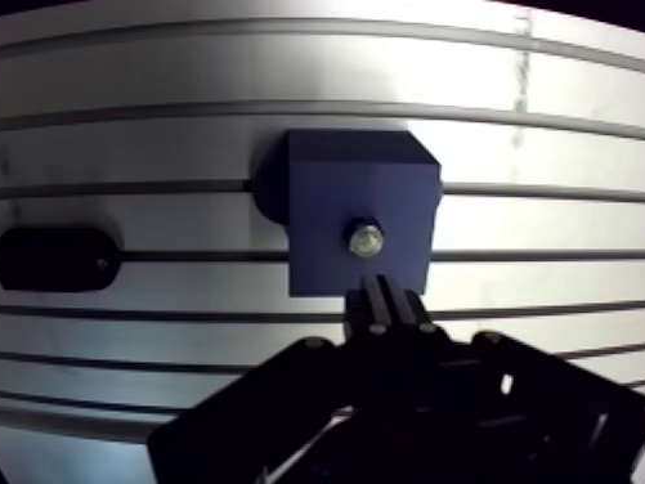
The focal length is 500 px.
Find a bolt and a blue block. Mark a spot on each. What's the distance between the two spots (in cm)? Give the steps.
Bolt: at (366, 237), depth ≈ 24.0 cm
Blue block: at (362, 171), depth ≈ 23.1 cm
Difference across the image ≈ 3.1 cm
Depth difference = 24.0 − 23.1 = 0.9 cm
Straight-line distance = √(difference across the image² + depth difference²) = √(3.1² + 0.9²) = 3.2 cm
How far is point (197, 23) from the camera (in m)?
0.27
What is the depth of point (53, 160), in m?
0.30
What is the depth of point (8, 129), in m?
0.29
